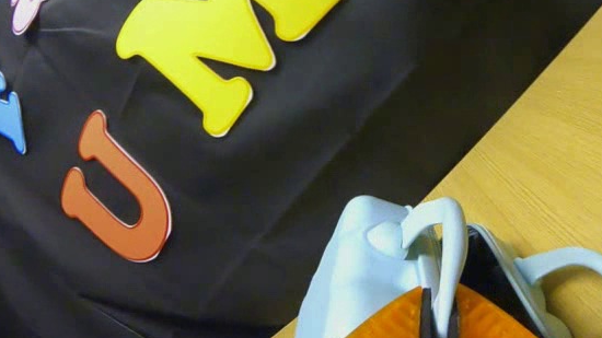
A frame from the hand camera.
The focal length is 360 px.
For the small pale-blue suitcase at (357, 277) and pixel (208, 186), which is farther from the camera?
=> pixel (208, 186)
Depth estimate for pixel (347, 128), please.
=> 51.5 cm
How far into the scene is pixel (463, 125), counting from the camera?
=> 48.9 cm
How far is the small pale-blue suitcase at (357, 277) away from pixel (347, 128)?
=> 38.3 cm
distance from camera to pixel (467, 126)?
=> 48.8 cm
